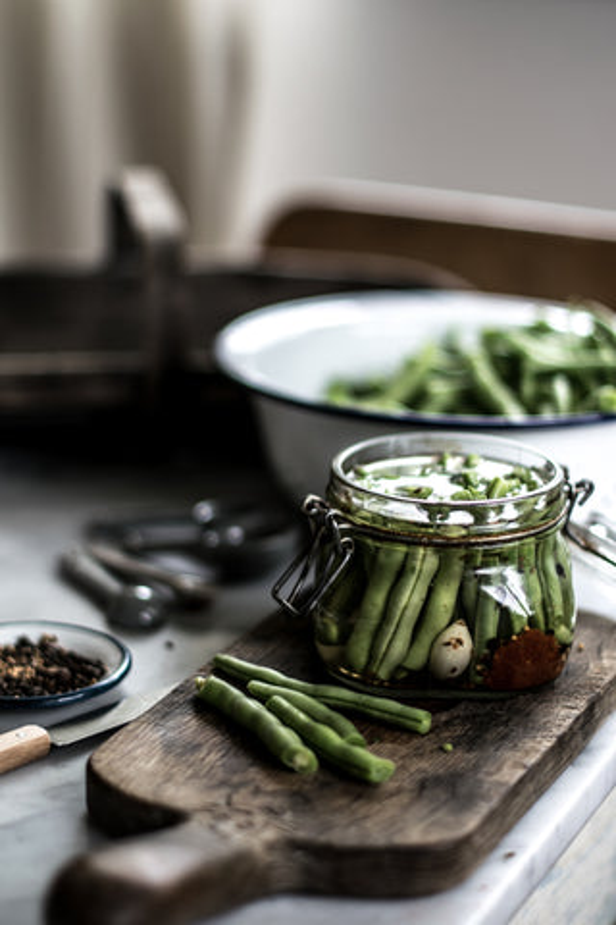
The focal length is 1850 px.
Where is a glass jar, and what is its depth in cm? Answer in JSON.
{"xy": [439, 567], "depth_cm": 70.2}
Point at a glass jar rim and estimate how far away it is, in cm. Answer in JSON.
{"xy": [447, 446], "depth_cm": 77.8}
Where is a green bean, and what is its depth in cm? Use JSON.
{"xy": [333, 694], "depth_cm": 70.8}
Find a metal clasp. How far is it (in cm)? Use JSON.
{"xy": [316, 559], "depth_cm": 76.2}
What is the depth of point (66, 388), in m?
0.999
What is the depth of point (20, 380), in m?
0.992
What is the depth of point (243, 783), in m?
0.664
